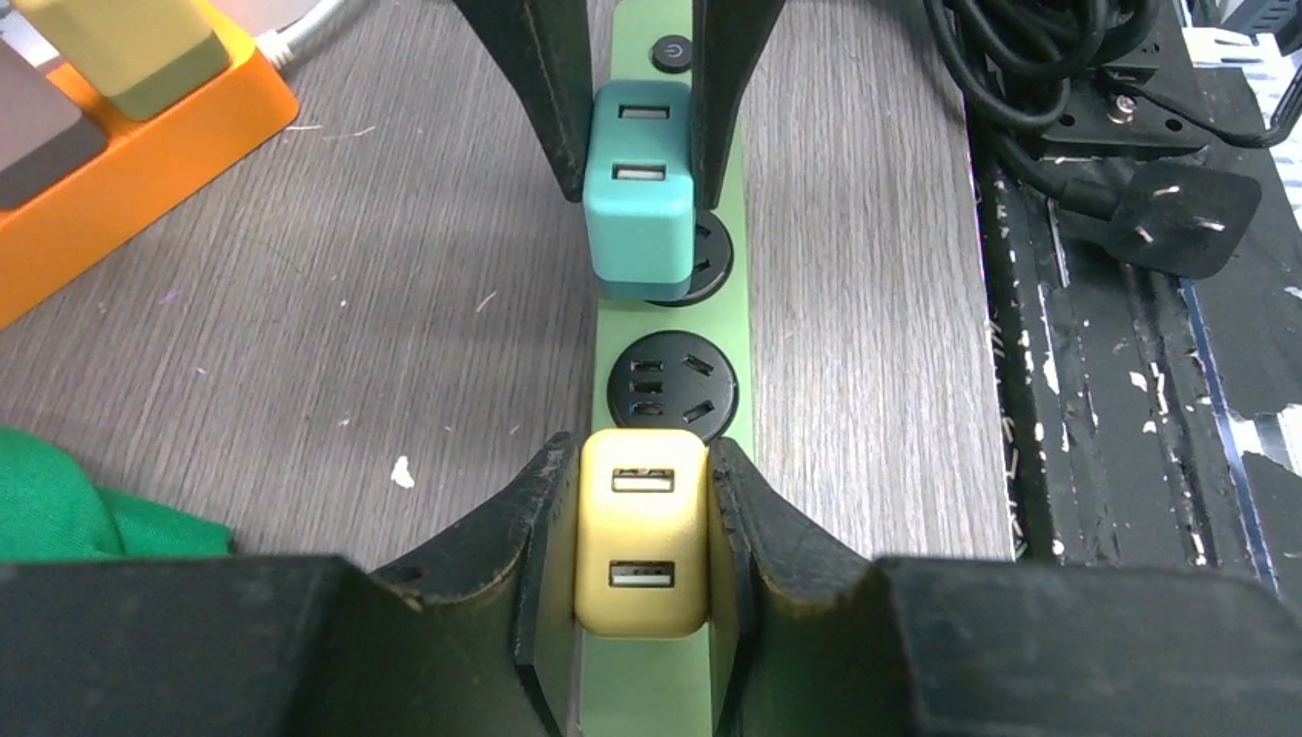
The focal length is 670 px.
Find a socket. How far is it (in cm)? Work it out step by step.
Location: (671, 390)
Edges: (611, 372), (737, 393)
Size in pixels = √((737 − 611)² + (393 − 372)²) = 128 px
Actual size ≈ 3.5 cm
Distance = focal length × actual size ÷ size in pixels = 670 × 3.5 ÷ 128 = 18.3 cm
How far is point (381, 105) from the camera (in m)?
0.267
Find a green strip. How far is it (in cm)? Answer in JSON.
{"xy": [644, 699], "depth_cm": 16.0}
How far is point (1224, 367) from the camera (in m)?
0.218
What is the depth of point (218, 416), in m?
0.217
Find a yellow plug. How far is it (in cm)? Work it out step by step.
Location: (644, 564)
Edges: (641, 430), (641, 637)
Size in pixels = 637 − 430 = 207 px
Actual size ≈ 3.9 cm
Distance = focal length × actual size ÷ size in pixels = 670 × 3.9 ÷ 207 = 12.6 cm
